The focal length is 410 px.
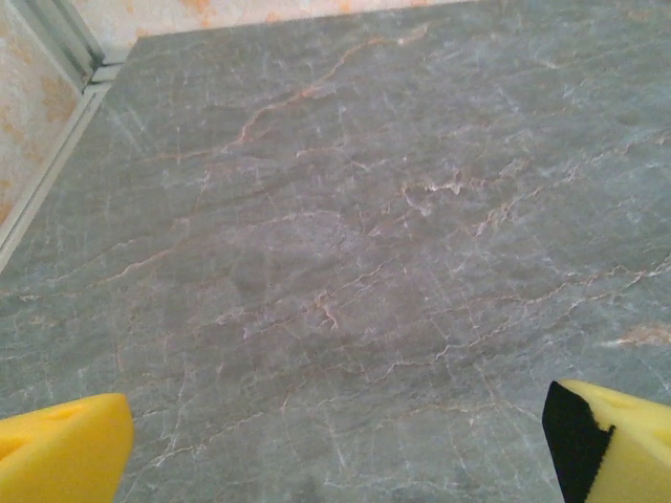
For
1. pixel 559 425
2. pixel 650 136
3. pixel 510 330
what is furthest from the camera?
pixel 650 136

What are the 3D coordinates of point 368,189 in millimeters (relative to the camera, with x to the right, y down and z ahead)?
(24, -40, 263)

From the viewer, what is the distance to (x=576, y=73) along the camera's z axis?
0.29m

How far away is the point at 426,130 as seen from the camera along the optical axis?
0.28m

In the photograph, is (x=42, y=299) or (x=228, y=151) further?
(x=228, y=151)

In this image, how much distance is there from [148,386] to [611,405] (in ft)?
0.68

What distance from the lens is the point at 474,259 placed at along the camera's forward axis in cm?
22.5

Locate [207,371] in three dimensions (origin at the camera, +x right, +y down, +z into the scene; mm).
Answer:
(-64, 62, 215)

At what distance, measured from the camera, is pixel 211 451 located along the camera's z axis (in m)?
0.19

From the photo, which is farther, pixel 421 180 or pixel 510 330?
pixel 421 180

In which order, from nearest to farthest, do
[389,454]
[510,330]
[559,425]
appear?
[559,425]
[389,454]
[510,330]

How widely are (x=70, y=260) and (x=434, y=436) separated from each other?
0.25 m

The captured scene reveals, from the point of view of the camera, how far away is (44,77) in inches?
16.34

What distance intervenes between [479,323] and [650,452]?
5.59 inches

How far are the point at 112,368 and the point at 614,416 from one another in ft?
0.75

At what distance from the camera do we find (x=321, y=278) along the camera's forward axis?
23.4 centimetres

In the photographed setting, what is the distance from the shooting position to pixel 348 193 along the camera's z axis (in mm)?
265

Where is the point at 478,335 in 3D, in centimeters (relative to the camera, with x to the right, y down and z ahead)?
(7.3, 4.1, 20.2)

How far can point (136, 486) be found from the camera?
190mm

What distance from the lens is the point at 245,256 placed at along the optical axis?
0.25 m

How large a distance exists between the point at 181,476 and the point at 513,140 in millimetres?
269

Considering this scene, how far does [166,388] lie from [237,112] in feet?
0.71

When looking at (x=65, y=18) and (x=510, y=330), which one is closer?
(x=510, y=330)
